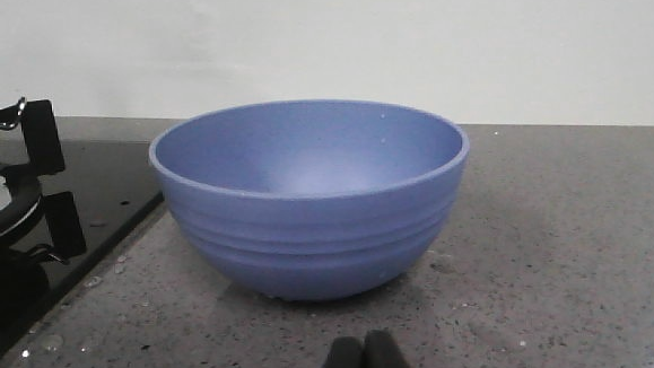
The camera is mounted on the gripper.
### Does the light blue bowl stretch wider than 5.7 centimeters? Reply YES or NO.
YES

